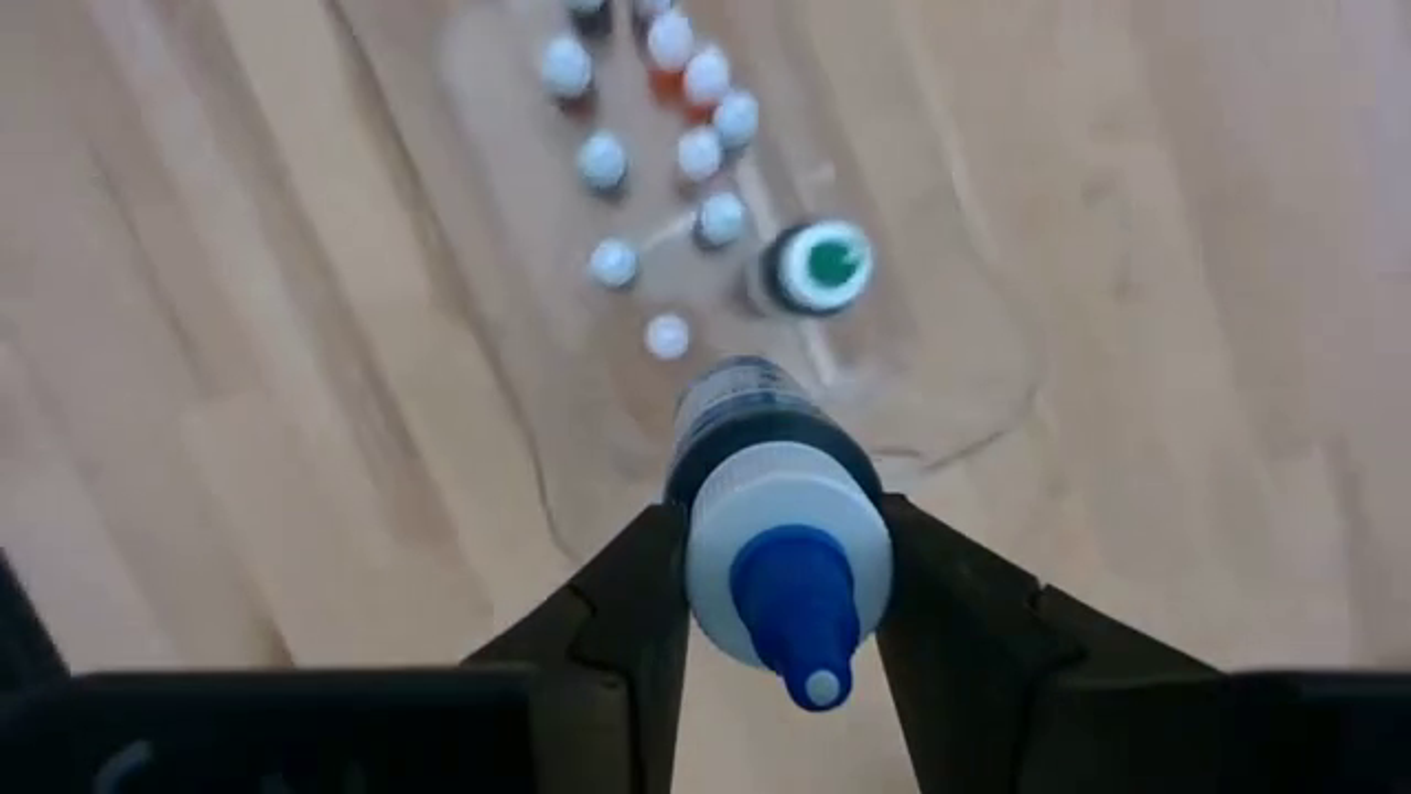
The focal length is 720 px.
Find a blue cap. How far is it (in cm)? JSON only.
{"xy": [790, 574], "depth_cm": 8.6}
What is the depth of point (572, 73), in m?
0.32
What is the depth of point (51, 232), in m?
0.31
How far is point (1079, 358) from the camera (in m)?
0.36
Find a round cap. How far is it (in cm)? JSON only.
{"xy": [565, 69], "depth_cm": 32.0}
